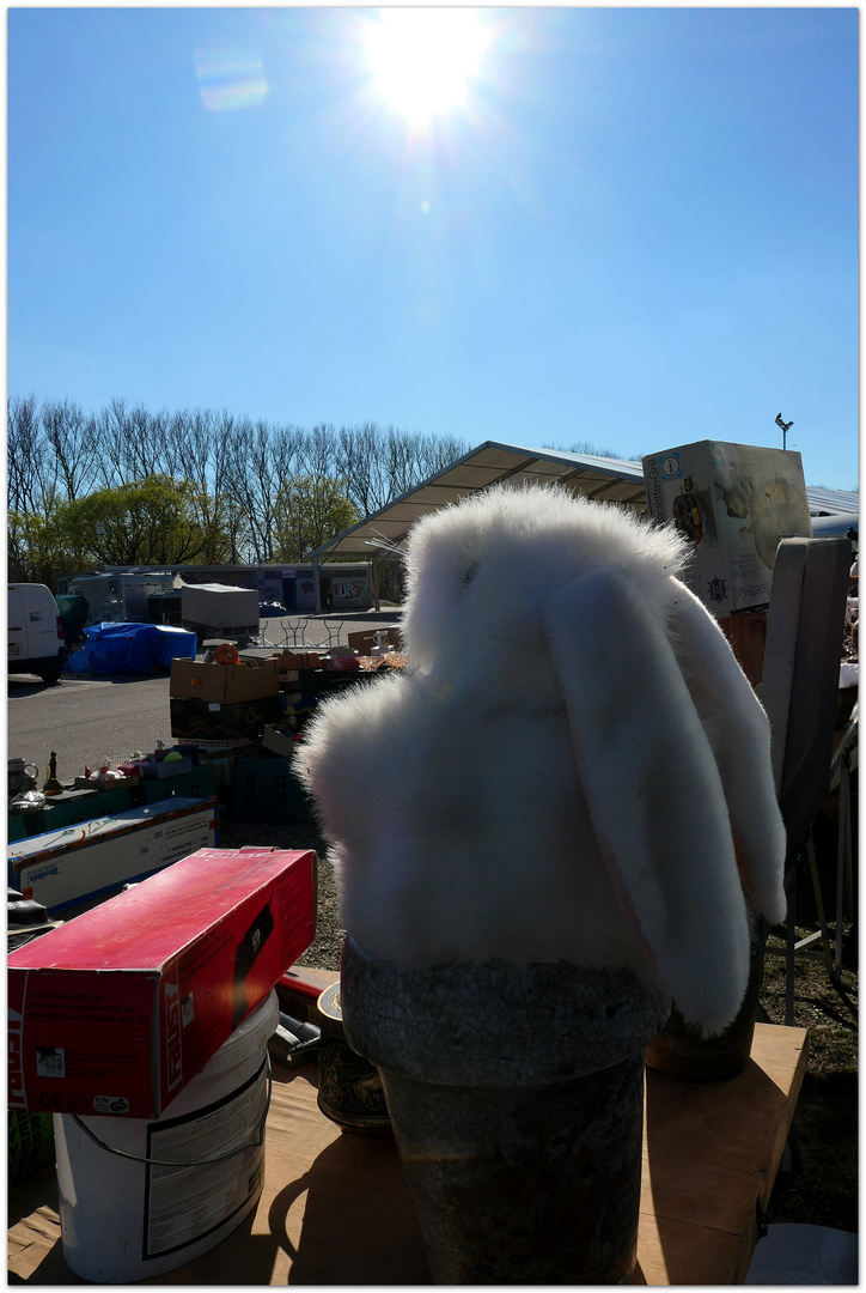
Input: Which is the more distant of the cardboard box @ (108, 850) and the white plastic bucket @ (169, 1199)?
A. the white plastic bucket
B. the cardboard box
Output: B
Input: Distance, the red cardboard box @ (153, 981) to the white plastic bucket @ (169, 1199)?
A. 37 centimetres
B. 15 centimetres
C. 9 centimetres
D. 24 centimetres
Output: D
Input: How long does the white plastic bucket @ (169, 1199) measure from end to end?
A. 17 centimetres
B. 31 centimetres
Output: B
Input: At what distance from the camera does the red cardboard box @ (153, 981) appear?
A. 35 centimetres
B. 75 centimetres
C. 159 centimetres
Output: B
